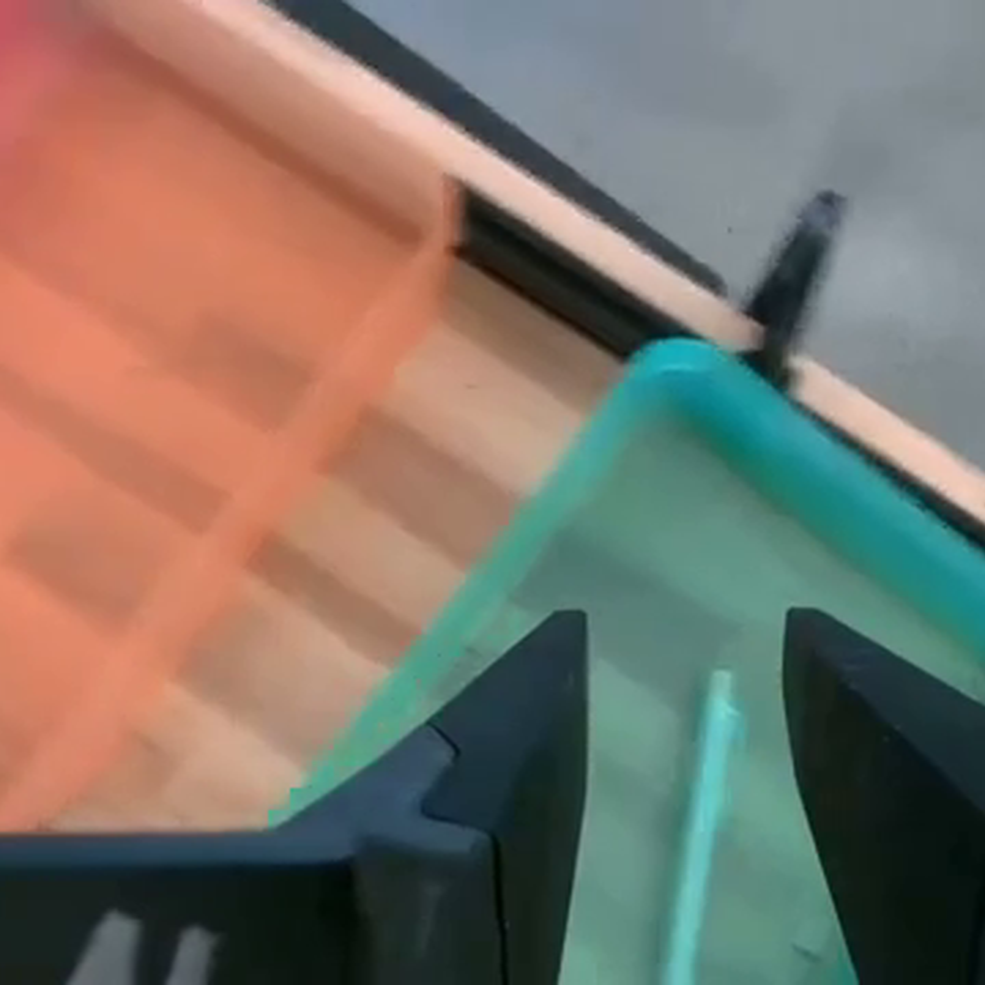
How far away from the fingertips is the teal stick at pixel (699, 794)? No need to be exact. About 221 millimetres
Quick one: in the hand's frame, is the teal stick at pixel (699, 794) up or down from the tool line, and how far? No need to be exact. 152 millimetres down
